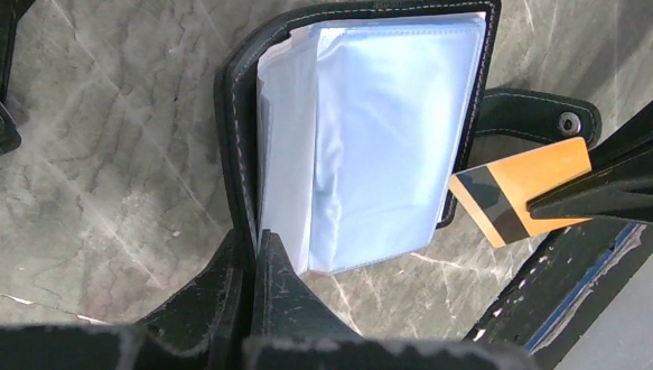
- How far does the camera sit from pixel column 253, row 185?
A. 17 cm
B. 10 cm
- A
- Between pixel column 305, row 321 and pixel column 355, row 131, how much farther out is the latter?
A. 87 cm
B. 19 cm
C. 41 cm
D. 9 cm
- D
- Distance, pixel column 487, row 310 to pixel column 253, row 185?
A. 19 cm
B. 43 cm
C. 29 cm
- A
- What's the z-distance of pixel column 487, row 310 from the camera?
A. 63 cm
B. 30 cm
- B
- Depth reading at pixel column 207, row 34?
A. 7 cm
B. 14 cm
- B
